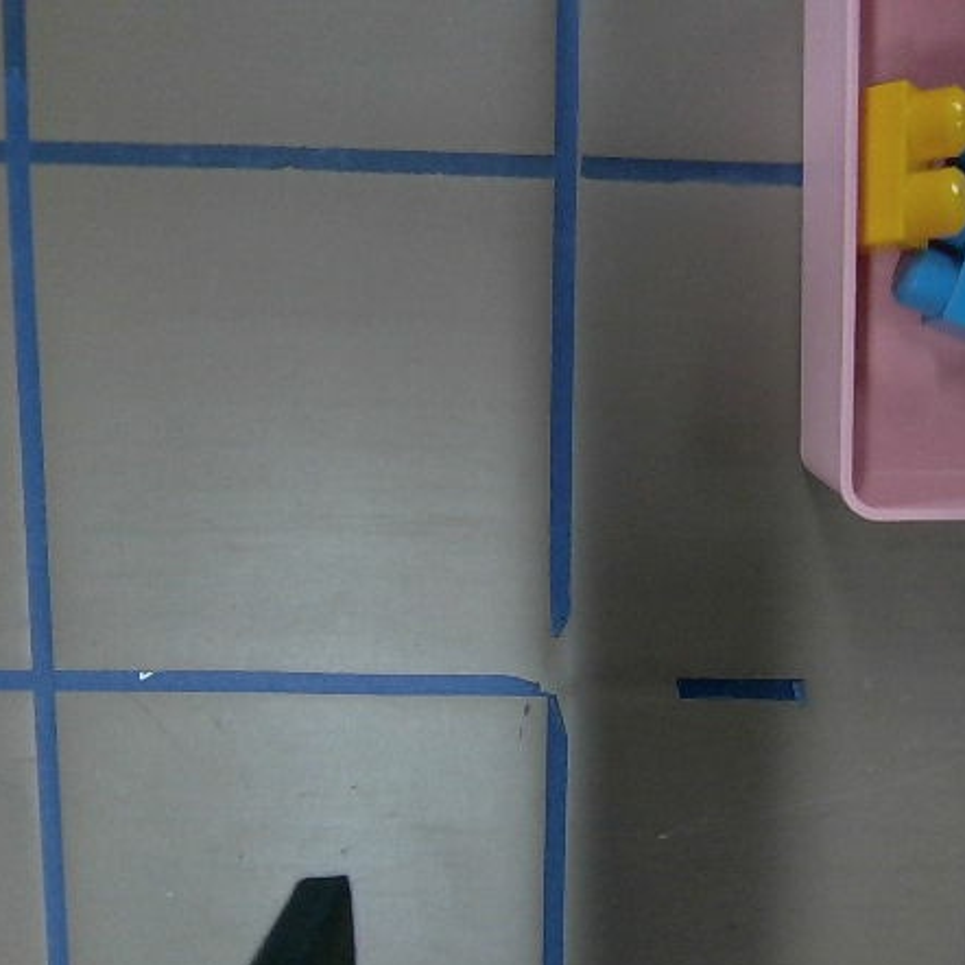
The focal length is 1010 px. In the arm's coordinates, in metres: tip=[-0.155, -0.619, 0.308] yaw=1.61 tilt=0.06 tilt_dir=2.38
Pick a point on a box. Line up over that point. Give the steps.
Box: pixel (826, 326)
Spot straight below the gripper: (596, 600)
Gap right in the picture ≈ 0.093 m
Gap up in the picture ≈ 0.117 m
Picture right, in the arm's axes = (cos(yaw), sin(yaw)) = (cos(1.61), sin(1.61)) = (-0.039, 0.999)
Picture up, in the arm's axes = (-sin(yaw), cos(yaw)) = (-0.999, -0.039)
Move = gap right · picture right + gap up · picture up = 0.093 · (-0.039, 0.999) + 0.117 · (-0.999, -0.039) = (-0.121, 0.088) m
Target = tip + move = (-0.155, -0.619) + (-0.121, 0.088) = (-0.276, -0.531) m
Length of the move = √((-0.121)² + 0.088²) = 0.150 m
Lined up to begin with (within 0.02 m)? 0.150 ≥ 0.02, so no
